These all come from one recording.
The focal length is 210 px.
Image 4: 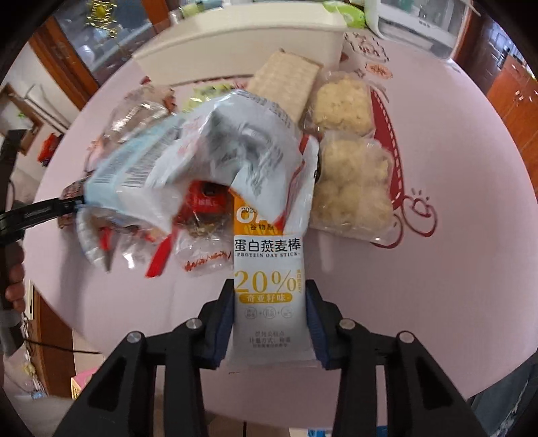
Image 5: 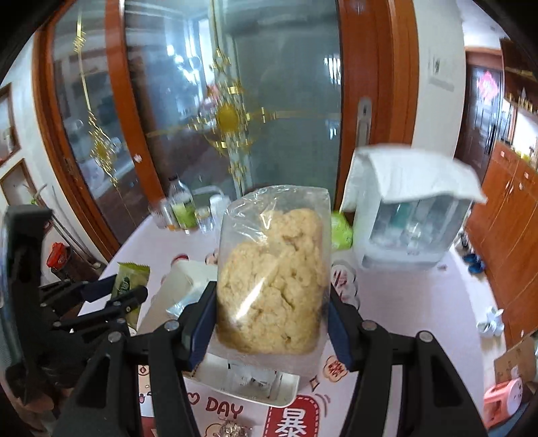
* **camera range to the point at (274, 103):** 44.1 centimeters.
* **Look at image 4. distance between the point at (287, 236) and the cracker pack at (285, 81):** 15.5 centimeters.
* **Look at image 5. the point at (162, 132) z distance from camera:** 53.1 centimeters.
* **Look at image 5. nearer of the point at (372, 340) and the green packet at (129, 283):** The point at (372, 340).
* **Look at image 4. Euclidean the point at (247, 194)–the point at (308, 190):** 3.4 centimeters.
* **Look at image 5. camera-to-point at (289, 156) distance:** 54.0 centimeters.
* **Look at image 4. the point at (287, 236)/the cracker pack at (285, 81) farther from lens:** The cracker pack at (285, 81).
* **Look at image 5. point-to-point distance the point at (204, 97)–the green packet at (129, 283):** 49.4 centimeters.
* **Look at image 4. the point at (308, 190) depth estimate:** 10.5 centimeters.
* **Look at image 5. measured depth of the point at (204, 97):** 44.5 centimeters.
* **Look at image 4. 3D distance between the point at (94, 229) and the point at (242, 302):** 15.9 centimeters.
